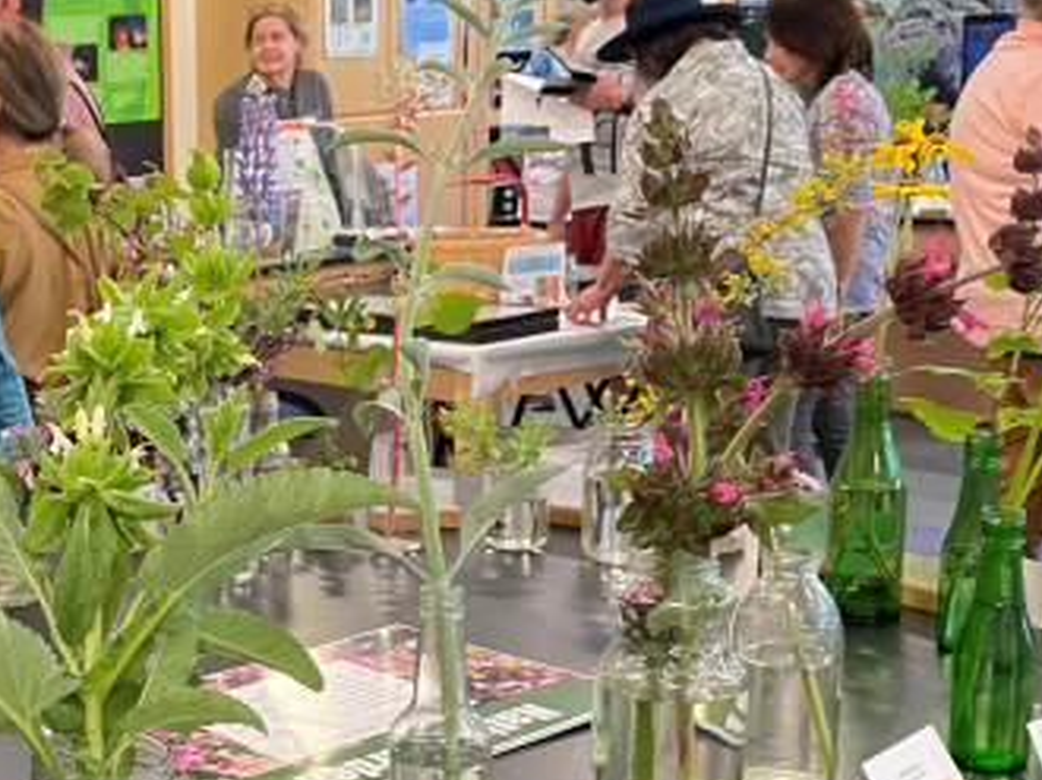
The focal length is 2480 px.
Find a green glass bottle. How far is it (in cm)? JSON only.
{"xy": [996, 658], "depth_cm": 194.9}
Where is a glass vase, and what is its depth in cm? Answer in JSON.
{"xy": [440, 750], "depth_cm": 169.1}
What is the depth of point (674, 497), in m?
1.675
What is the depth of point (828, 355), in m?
1.707
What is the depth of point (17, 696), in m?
1.524
